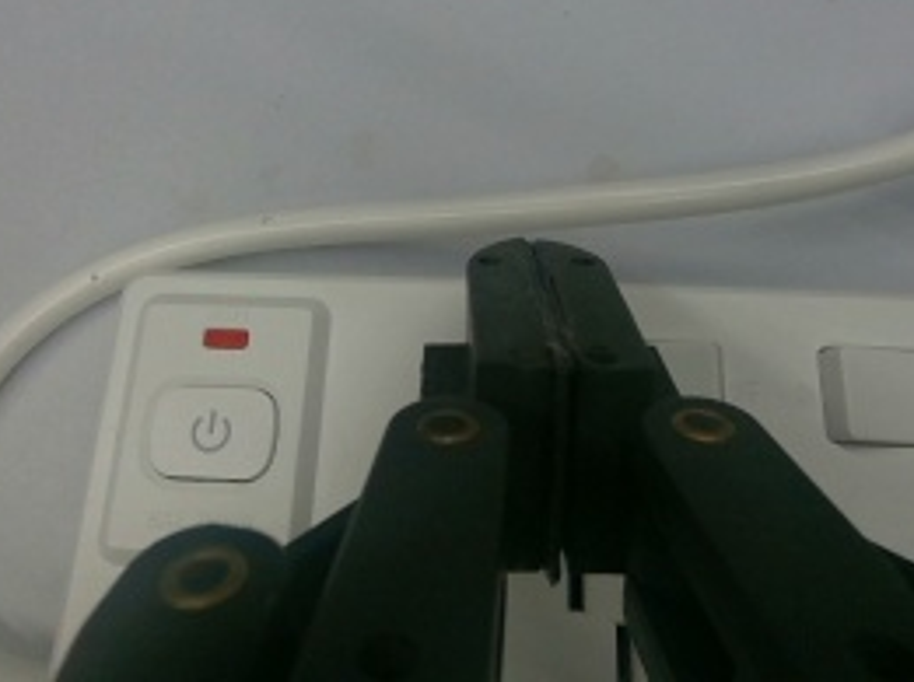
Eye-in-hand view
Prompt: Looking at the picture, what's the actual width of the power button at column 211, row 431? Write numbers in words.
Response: Eighteen millimetres

